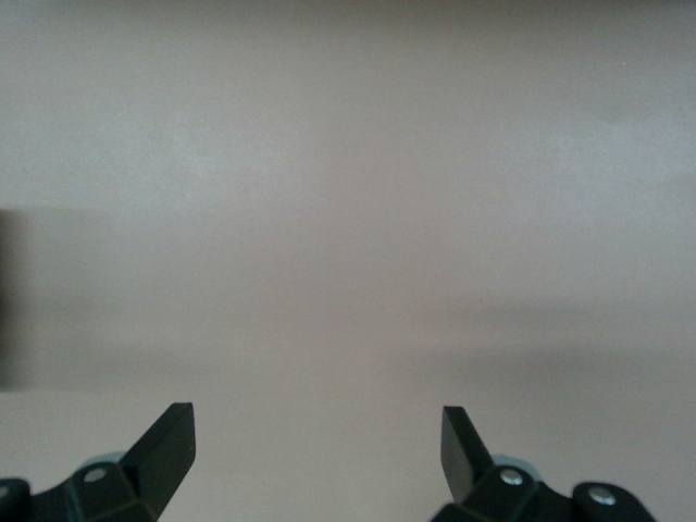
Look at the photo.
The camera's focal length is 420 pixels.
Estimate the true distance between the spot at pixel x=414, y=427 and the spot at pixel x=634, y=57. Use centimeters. 55.0 centimeters
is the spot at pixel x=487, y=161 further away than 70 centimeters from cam Nope
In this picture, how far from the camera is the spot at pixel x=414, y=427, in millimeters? 572 millimeters
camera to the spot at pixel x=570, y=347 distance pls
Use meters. 0.555 meters
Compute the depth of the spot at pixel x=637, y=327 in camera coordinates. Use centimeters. 55.0 centimeters
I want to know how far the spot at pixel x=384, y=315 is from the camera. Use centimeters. 55.7 centimeters
